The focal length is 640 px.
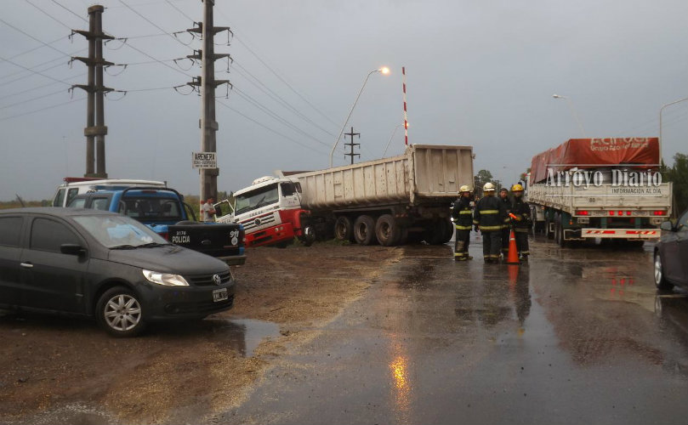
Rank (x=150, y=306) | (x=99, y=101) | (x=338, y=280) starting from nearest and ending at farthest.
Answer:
(x=150, y=306)
(x=338, y=280)
(x=99, y=101)

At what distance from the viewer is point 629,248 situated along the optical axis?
60.4 feet

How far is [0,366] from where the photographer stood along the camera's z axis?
19.5 feet

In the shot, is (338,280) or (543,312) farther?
(338,280)

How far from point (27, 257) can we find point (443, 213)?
13.9 metres

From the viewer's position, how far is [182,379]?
17.9 ft

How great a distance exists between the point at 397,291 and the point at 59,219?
5093 millimetres

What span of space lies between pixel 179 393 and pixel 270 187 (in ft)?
49.8

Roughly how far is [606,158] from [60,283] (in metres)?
16.0

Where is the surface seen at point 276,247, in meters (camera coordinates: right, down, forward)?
(-2.11, 1.11, 20.22)

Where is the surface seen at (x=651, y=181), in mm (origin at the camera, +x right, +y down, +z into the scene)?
(8311, -840, 17453)

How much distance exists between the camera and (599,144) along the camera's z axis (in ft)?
62.2

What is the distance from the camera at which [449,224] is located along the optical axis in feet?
67.5

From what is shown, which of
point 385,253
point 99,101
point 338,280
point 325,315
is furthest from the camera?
point 99,101

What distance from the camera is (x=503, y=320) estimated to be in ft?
25.8

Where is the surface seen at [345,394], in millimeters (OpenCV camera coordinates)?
(13, 1406, 4969)

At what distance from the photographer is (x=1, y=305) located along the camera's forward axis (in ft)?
25.1

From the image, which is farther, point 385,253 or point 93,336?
point 385,253

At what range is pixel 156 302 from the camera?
6.92 metres

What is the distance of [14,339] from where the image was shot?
7.07 m

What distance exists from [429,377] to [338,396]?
89cm

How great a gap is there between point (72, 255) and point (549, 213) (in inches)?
693

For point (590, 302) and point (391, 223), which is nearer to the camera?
point (590, 302)
